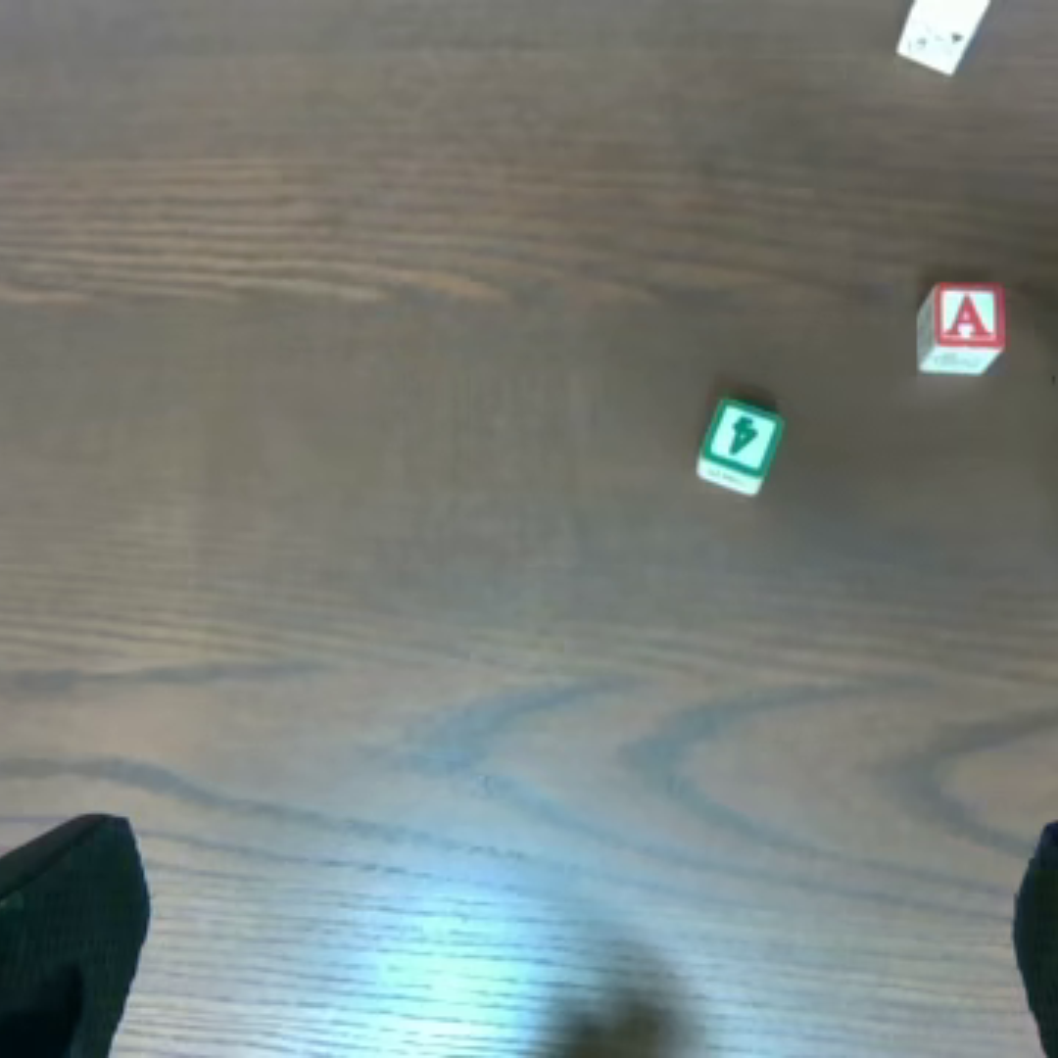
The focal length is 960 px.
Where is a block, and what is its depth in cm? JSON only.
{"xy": [965, 307], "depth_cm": 41.5}
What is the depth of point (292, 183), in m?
0.493
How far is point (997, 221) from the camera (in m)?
0.454
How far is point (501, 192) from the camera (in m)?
0.481
